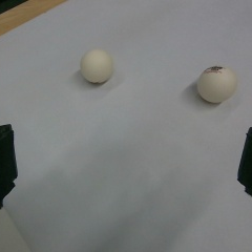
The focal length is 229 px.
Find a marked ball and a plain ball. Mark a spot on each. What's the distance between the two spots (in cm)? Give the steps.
Marked ball: pixel (216, 83), depth ≈ 23.3 cm
Plain ball: pixel (95, 66), depth ≈ 26.1 cm
Difference across the image ≈ 12.7 cm
Depth difference = 26.1 - 23.3 = 2.8 cm
Straight-line distance = sqrt(difference across the image^2 + depth difference^2) = sqrt(12.7^2 + 2.8^2) = 13.0 cm
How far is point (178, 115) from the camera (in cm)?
25.4
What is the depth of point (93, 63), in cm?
26.0
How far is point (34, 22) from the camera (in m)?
0.369
